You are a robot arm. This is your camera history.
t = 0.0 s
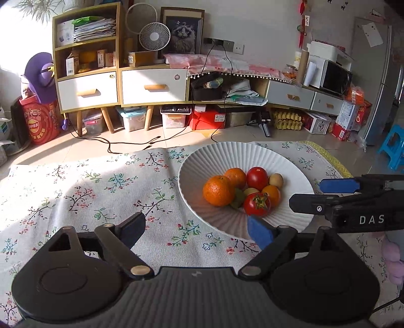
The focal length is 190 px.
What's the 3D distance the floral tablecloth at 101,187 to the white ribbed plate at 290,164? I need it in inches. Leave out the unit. 12.9
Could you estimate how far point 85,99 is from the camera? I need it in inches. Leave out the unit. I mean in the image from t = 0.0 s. 34.3
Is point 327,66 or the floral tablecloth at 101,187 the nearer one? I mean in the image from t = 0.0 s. floral tablecloth at 101,187
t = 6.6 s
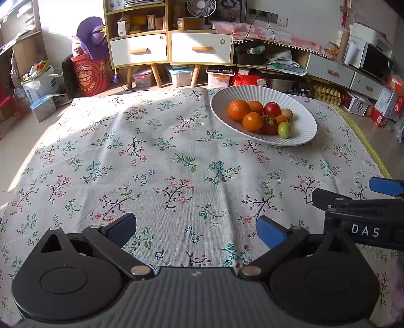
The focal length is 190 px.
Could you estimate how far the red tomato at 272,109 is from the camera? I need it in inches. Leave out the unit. 13.0
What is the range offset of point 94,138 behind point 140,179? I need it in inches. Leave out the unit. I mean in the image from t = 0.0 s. 28.1
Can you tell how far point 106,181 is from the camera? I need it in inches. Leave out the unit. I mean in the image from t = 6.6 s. 10.3
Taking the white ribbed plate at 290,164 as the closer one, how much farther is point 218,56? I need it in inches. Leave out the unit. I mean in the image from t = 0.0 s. 27.6
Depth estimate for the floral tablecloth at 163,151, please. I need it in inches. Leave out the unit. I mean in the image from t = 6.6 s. 11.6
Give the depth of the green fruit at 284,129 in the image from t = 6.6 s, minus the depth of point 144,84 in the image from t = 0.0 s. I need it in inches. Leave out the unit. -25.0
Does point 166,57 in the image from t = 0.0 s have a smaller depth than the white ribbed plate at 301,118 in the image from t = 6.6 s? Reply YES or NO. NO
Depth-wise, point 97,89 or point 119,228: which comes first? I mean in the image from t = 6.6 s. point 119,228
